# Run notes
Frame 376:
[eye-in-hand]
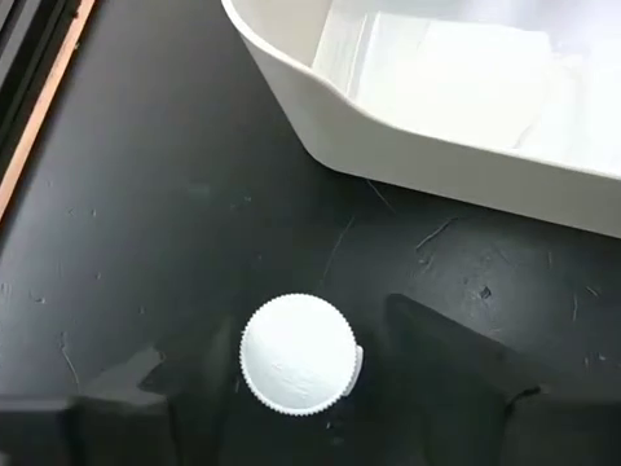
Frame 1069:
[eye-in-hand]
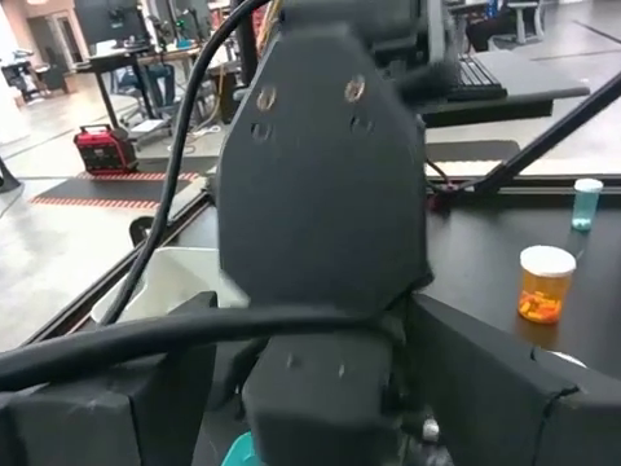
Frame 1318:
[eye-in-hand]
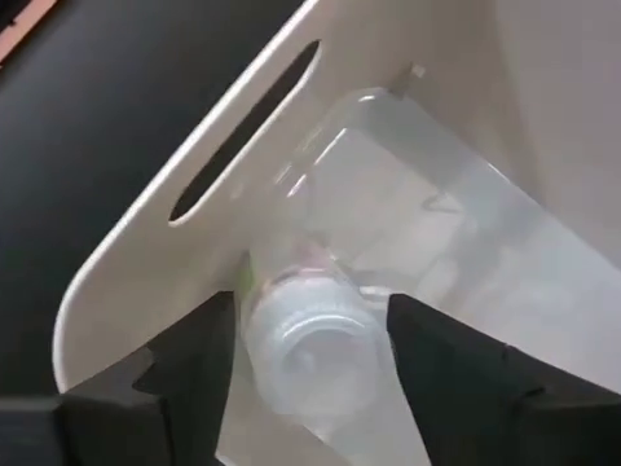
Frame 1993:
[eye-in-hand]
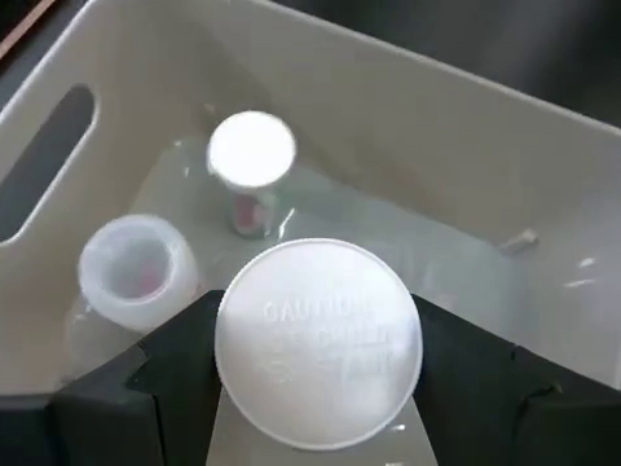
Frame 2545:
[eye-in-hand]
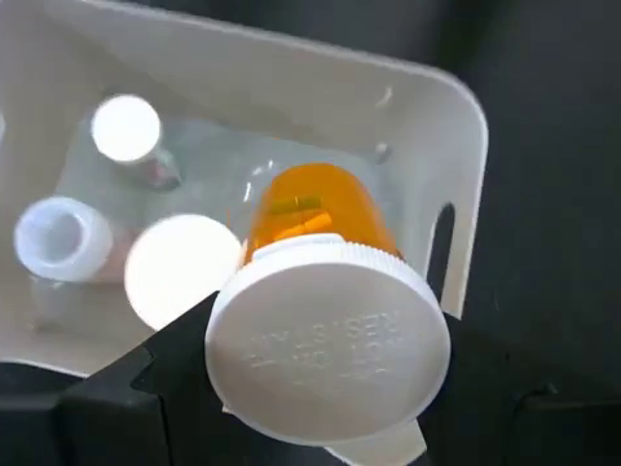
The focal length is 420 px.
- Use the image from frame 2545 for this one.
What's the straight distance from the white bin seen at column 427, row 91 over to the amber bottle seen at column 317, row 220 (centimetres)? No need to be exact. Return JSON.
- {"value_cm": 9}
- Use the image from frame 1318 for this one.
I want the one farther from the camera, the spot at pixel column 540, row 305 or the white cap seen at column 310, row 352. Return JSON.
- {"value": "spot at pixel column 540, row 305"}
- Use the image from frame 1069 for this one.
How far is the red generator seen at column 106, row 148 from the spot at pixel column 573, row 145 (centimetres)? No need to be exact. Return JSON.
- {"value_cm": 352}
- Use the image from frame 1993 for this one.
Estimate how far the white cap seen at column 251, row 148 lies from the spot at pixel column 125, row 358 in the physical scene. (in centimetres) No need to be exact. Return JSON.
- {"value_cm": 8}
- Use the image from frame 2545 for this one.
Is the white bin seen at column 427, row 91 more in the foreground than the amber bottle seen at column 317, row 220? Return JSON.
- {"value": false}
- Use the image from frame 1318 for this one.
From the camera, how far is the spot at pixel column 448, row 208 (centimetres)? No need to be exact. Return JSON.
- {"value_cm": 16}
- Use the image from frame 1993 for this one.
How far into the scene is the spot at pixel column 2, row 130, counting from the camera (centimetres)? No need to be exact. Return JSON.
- {"value_cm": 11}
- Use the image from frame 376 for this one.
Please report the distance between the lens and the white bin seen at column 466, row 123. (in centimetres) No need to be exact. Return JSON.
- {"value_cm": 16}
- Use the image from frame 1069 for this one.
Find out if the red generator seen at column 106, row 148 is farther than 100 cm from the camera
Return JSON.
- {"value": true}
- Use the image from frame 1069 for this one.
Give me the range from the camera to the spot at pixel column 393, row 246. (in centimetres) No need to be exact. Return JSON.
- {"value_cm": 11}
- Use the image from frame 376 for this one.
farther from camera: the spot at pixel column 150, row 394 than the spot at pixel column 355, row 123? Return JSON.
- {"value": false}
